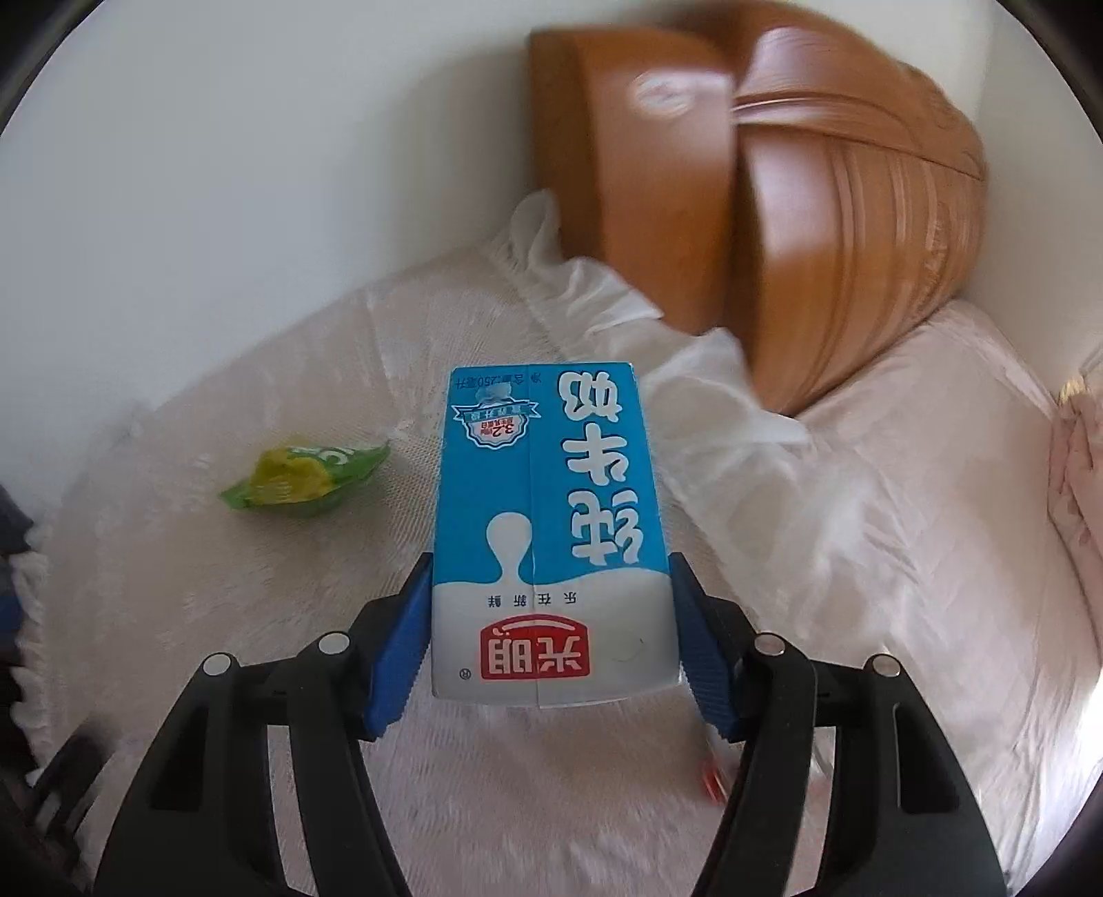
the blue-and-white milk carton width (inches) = 2.2
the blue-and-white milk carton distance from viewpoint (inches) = 4.0
